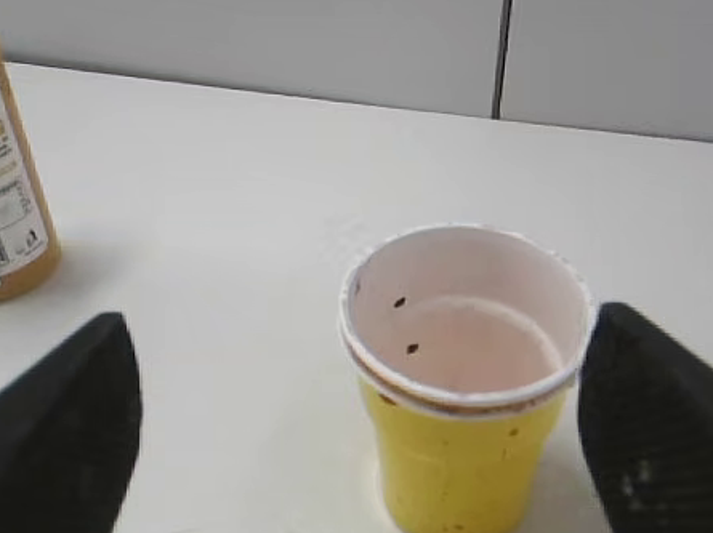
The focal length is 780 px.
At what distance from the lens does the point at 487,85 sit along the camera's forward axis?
1.472 ft

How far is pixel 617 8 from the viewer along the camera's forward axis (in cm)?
40.1

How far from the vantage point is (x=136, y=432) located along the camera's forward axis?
0.12 metres

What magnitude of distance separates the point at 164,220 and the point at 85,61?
0.20m

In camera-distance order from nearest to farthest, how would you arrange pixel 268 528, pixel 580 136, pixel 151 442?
pixel 268 528, pixel 151 442, pixel 580 136

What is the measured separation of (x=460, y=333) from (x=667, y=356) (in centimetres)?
15.7

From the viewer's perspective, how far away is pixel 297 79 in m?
0.48

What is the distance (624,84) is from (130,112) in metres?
0.29

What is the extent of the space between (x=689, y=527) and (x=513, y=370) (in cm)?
15.9

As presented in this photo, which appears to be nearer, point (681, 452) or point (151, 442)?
point (681, 452)

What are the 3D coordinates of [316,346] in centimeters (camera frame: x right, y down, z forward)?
(-1.6, 3.2, 31.7)

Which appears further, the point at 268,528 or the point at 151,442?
the point at 151,442

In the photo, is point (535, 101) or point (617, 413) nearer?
point (617, 413)

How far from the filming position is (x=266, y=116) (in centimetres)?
46.8

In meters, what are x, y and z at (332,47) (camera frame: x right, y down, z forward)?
(-0.014, -0.132, 0.464)

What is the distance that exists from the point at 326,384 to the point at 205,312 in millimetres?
67

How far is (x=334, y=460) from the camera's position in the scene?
275 millimetres

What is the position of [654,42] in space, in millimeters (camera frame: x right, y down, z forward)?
(157, -118, 406)

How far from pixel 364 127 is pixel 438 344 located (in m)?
0.22

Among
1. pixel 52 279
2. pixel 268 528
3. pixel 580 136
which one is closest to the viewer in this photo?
pixel 268 528

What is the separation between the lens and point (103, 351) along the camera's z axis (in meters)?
0.11

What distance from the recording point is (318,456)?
0.907ft

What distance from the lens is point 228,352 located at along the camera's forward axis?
0.32 m
